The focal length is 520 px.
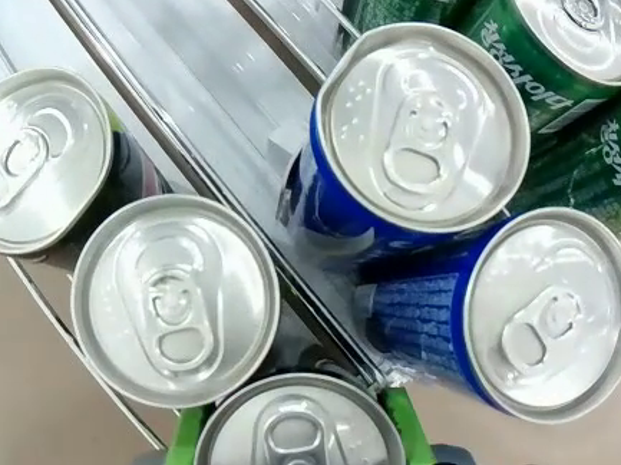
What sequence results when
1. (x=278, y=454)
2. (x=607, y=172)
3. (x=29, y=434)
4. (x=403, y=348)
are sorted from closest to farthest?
1. (x=278, y=454)
2. (x=607, y=172)
3. (x=403, y=348)
4. (x=29, y=434)

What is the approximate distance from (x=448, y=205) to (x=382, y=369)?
0.453 ft

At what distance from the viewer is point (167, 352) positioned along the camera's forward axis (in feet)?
0.396

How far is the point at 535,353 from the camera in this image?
11.3 centimetres

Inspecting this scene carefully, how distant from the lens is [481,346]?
112 mm

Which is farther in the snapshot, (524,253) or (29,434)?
(29,434)

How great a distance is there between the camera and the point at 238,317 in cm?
12.3

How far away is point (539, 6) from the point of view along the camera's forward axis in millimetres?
127

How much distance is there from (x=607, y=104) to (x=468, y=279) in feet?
0.273

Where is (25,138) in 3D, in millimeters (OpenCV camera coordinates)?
(-76, -26, 122)

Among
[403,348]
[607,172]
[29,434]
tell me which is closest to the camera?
[607,172]

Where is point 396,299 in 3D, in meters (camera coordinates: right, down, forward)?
(0.028, 0.022, 0.168)

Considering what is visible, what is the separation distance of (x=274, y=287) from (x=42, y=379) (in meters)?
0.176

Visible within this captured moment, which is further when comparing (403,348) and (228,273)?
(403,348)

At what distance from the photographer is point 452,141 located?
0.117 m

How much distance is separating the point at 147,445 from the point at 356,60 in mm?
206

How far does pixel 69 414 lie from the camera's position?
22.9cm

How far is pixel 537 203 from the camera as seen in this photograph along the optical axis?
0.633 feet

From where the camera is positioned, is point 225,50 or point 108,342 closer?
point 108,342

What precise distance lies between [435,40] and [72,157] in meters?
0.096

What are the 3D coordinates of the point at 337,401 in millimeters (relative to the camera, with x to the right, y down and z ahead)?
(6, 39, 115)

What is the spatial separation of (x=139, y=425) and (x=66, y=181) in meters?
0.155

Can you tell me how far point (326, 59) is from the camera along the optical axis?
261 mm
